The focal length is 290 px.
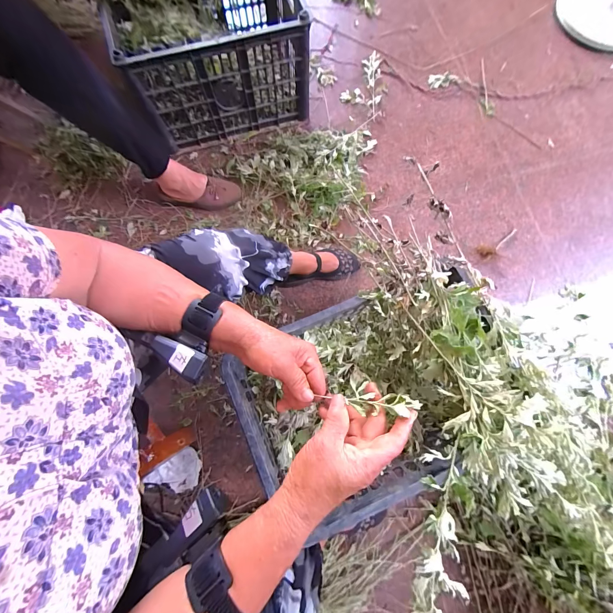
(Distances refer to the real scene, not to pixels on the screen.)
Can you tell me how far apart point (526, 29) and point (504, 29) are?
8.4 cm

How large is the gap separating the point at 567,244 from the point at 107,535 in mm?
1212

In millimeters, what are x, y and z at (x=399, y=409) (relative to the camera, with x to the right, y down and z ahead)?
(93, 104, 288)

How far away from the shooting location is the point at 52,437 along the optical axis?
20.7 centimetres

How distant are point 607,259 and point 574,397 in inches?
18.08

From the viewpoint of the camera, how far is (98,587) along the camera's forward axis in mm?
216

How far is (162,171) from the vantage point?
0.758 meters

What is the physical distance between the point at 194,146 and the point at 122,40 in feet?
0.912

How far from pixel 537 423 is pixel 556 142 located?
98.4 centimetres

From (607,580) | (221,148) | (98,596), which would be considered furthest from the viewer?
(221,148)

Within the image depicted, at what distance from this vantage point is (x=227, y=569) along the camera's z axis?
0.246m

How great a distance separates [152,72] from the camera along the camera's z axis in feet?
2.376

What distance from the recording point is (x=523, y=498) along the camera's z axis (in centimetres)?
46.8

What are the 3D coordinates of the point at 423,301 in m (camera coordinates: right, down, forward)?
(0.210, -0.009, 0.513)

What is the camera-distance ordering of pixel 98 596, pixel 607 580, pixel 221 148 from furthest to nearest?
pixel 221 148 > pixel 607 580 > pixel 98 596

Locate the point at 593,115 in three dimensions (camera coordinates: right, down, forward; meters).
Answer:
(0.983, -0.654, 0.981)

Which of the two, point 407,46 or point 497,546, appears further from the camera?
point 407,46

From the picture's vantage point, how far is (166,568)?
0.276 meters

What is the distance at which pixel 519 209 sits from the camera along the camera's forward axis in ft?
2.883

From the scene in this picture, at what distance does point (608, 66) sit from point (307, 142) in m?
1.125

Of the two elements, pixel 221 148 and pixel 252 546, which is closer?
pixel 252 546

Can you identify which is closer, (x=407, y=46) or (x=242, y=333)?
(x=242, y=333)

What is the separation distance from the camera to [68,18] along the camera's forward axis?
1060 millimetres
